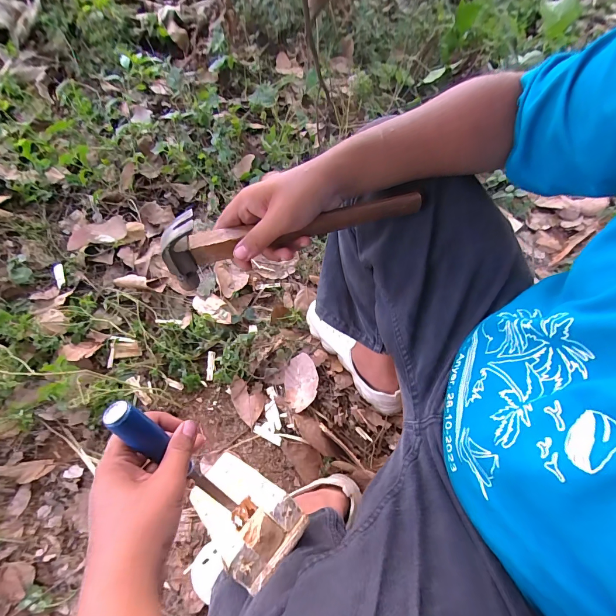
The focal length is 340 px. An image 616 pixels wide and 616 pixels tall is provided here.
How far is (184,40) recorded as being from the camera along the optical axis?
52.03 inches

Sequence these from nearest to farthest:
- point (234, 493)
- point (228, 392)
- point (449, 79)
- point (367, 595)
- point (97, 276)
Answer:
point (367, 595) < point (234, 493) < point (228, 392) < point (97, 276) < point (449, 79)

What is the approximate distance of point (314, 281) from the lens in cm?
84.1

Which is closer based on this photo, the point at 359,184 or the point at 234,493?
the point at 359,184

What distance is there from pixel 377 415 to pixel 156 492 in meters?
0.485

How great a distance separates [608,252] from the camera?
23.7 centimetres

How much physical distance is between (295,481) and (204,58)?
4.778 ft

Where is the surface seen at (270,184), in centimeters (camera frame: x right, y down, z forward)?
(-3.5, -11.8, 32.9)

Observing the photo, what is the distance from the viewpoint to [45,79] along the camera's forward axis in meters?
1.200

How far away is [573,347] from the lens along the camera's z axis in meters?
0.234

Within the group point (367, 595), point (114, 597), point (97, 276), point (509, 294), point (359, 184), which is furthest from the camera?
point (97, 276)

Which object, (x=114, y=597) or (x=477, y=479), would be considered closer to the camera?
(x=114, y=597)

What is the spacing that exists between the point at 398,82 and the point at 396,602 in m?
1.466

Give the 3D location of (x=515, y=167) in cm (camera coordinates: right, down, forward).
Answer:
(21.0, -14.2, 34.9)

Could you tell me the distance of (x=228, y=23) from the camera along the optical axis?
51.32 inches

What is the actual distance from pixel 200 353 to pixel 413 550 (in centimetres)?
54.6

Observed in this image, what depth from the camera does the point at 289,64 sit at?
135.5cm

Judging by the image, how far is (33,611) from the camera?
20.03 inches

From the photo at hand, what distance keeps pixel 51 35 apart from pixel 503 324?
1751 millimetres

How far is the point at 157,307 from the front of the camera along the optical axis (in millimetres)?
737

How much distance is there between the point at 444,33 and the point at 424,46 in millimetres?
78

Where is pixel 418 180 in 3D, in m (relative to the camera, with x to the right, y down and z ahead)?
(0.120, -0.139, 0.375)

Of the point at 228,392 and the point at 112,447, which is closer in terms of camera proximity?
the point at 112,447
